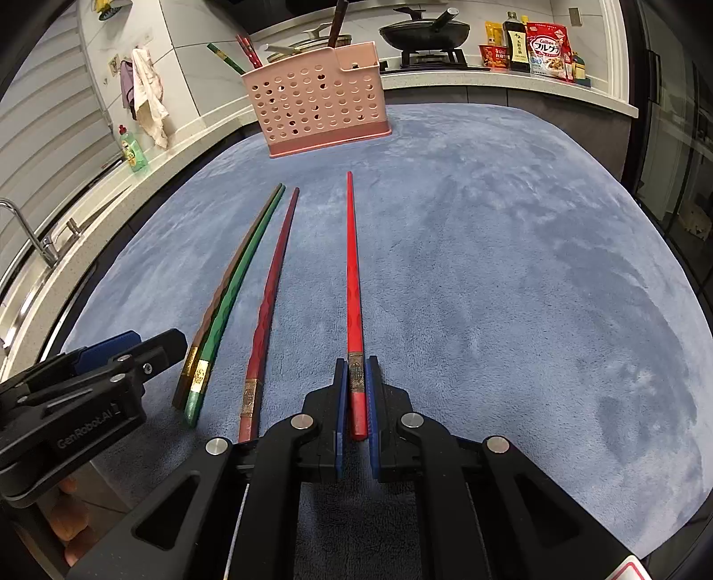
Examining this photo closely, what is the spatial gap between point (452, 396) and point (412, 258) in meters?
0.09

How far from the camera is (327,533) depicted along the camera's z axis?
0.258ft

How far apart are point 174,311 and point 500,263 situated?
23.3cm

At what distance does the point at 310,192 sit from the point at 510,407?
0.779 ft

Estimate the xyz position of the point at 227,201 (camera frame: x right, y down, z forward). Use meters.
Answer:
(-0.156, -0.117, 0.288)

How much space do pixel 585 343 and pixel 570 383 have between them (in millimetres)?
26

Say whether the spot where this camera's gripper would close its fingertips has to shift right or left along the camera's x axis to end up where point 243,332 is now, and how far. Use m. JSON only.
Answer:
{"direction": "left", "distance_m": 0.069}

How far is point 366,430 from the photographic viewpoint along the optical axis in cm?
10.4

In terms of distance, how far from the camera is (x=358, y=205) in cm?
21.5

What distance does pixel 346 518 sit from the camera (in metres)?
0.08

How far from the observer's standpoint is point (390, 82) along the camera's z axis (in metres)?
0.56

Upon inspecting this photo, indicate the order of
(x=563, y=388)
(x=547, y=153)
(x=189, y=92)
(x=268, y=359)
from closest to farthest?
(x=563, y=388) → (x=268, y=359) → (x=547, y=153) → (x=189, y=92)

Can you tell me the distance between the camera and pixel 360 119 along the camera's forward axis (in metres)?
0.32

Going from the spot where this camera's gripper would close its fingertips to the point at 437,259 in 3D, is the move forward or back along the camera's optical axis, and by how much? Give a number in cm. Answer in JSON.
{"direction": "forward", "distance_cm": 3.1}

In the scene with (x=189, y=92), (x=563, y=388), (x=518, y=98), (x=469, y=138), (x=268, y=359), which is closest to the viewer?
(x=563, y=388)

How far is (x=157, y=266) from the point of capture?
23.5cm

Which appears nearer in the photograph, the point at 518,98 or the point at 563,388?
the point at 563,388

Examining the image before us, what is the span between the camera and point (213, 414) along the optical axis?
121mm

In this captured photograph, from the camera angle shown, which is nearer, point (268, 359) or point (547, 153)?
point (268, 359)

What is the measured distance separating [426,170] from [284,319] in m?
0.19

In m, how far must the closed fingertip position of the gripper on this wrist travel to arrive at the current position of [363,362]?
0.008

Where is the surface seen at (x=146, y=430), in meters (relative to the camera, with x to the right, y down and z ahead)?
(-0.131, 0.080, 0.119)

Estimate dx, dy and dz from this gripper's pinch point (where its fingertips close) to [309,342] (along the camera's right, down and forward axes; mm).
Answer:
(-27, -14, 12)

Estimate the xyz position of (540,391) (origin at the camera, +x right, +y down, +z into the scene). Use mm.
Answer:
(81, 41, 98)

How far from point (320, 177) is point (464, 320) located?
8.42 inches

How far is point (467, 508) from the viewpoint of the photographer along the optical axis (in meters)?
0.04

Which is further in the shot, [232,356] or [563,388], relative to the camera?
[232,356]
